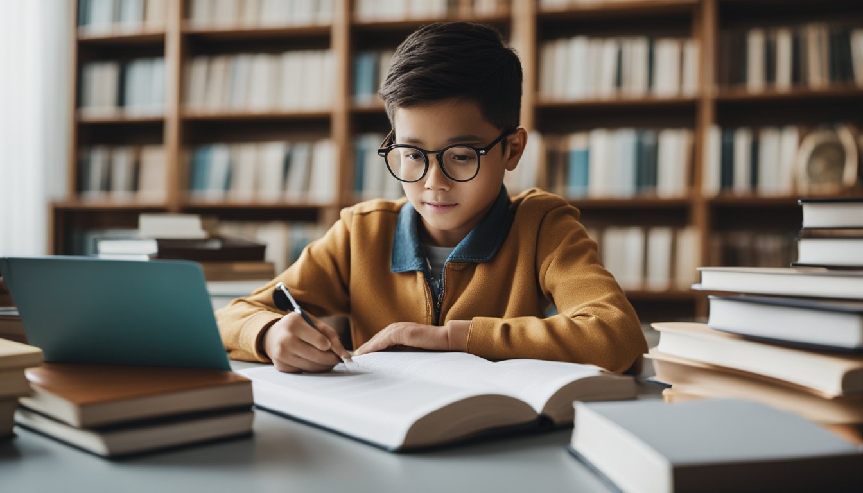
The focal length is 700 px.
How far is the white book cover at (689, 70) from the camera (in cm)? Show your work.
Edge pixels: (689, 38), (689, 95)
True span ≈ 21.0 cm
Apparent span = 95 - 38 = 57 px
Depth = focal length * true span / apparent span = 700 * 21.0 / 57 = 257.9 cm
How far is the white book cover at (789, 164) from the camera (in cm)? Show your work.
Edge pixels: (790, 125), (787, 194)
True span ≈ 24.7 cm
Apparent span = sqrt((790 - 787)^2 + (194 - 125)^2) = 69 px
Depth = focal length * true span / apparent span = 700 * 24.7 / 69 = 250.6 cm
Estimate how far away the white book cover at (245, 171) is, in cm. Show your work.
Edge pixels: (245, 143), (241, 200)
True span ≈ 25.1 cm
Apparent span = sqrt((245 - 241)^2 + (200 - 143)^2) = 57 px
Depth = focal length * true span / apparent span = 700 * 25.1 / 57 = 308.2 cm
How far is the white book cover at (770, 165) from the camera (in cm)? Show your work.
Edge pixels: (770, 127), (768, 195)
True span ≈ 24.4 cm
Apparent span = sqrt((770 - 768)^2 + (195 - 127)^2) = 68 px
Depth = focal length * true span / apparent span = 700 * 24.4 / 68 = 251.2 cm
